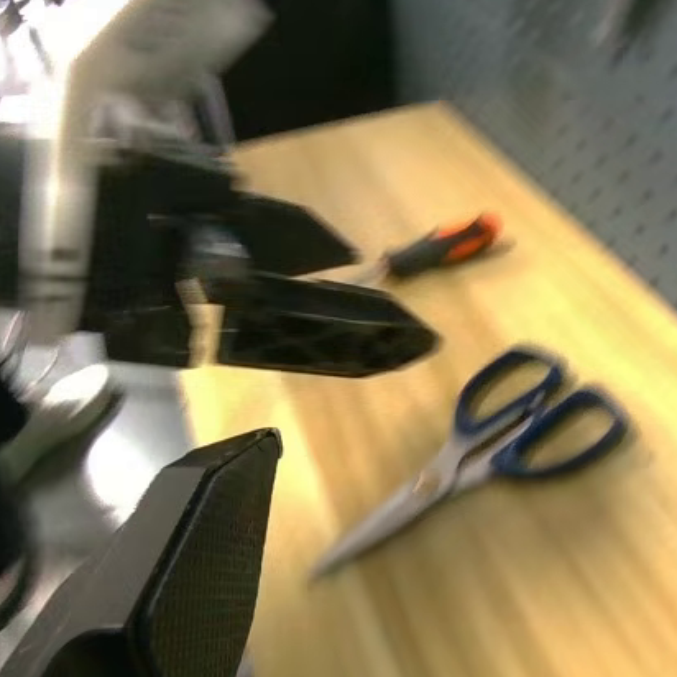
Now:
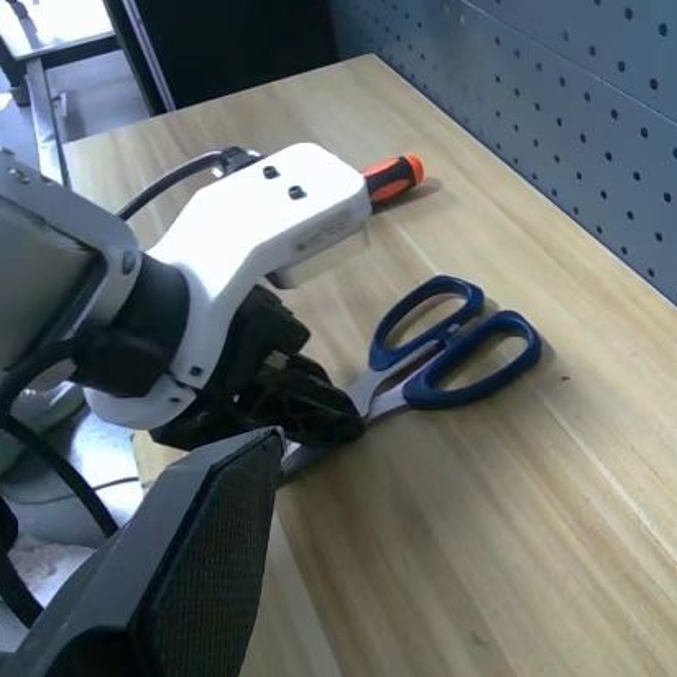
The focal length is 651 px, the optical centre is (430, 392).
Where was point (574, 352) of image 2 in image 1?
[660, 430]
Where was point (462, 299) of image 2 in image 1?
[546, 368]
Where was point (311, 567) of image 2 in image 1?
[402, 645]
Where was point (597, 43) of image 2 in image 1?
out of view
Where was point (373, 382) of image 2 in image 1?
[460, 449]
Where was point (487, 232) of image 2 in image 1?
[566, 297]
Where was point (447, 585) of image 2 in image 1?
[543, 673]
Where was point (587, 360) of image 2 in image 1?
[674, 440]
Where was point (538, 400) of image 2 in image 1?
[626, 479]
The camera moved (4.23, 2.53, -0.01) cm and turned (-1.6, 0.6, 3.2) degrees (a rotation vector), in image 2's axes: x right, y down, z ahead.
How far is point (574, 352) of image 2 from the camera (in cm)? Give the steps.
Same point in image 1: (660, 430)
Lens distortion: small
Without the rotation = (660, 430) rotated by (1.6, -0.6, -3.2) degrees = (653, 399)
Parallax in x = 653 - 574 = 79 px
Pixels from centre = 653 - 430 = 223 px
Depth = (focal length × move right - pixels from centre × move ahead) / parallax = (651 × 4.23 - 223 × (-0.01)) / 79 = (2753.73 - (-2.23)) / 79 = 2755.96 / 79 = 34.9 cm
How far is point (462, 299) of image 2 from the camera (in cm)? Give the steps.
Same point in image 1: (546, 368)
Lens distortion: small
Without the rotation = (546, 368) rotated by (1.6, -0.6, -3.2) degrees = (537, 344)
Parallax in x = 537 - 462 = 75 px
Pixels from centre = 537 - 430 = 107 px
Depth = (focal length × move right - pixels from centre × move ahead) / parallax = (651 × 4.23 - 107 × (-0.01)) / 75 = (2753.73 - (-1.07)) / 75 = 2754.8 / 75 = 36.7 cm
